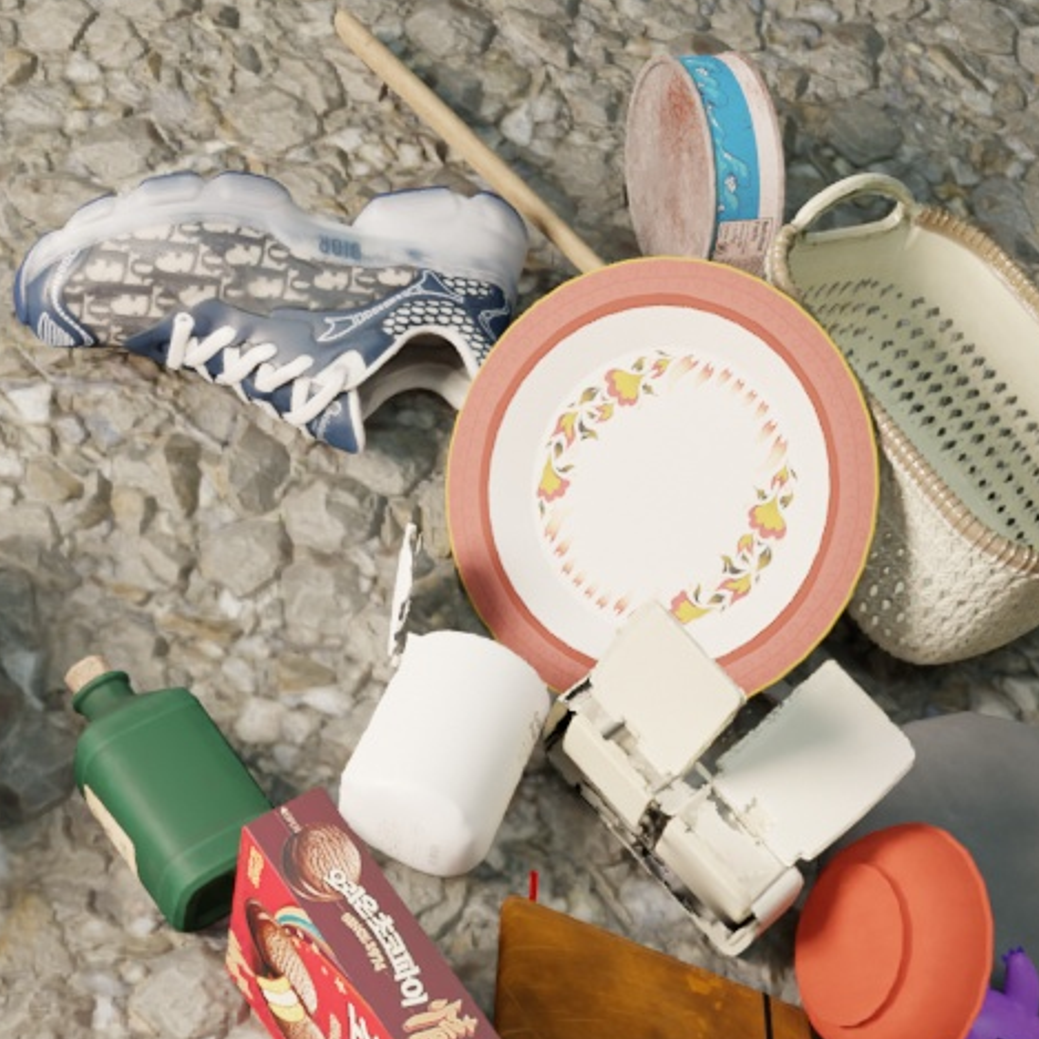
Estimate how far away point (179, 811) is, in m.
0.90
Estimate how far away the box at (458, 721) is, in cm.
97.8
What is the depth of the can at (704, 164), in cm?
114.7
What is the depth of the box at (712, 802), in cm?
94.4
